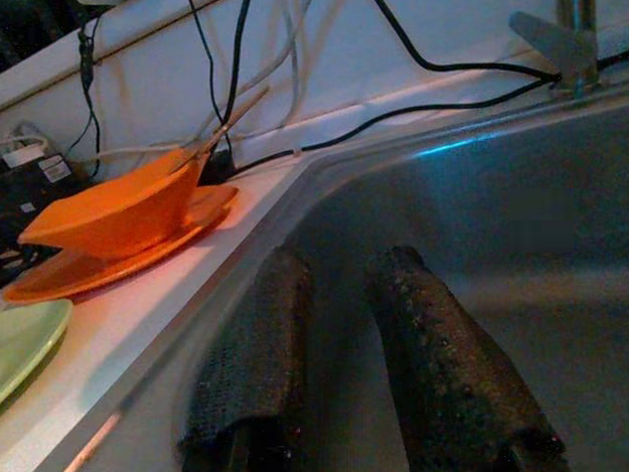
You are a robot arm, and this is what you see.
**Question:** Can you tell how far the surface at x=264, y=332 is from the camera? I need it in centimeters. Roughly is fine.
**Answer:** About 7 centimeters.

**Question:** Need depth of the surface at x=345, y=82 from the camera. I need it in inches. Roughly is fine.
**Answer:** About 18 inches.

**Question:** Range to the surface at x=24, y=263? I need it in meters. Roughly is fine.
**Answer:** About 0.49 meters.

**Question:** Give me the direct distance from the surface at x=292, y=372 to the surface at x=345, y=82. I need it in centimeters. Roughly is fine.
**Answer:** About 45 centimeters.

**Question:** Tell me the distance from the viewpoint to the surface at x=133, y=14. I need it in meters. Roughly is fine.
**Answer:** About 0.47 meters.

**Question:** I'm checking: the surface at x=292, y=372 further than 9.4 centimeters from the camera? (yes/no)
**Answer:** No.

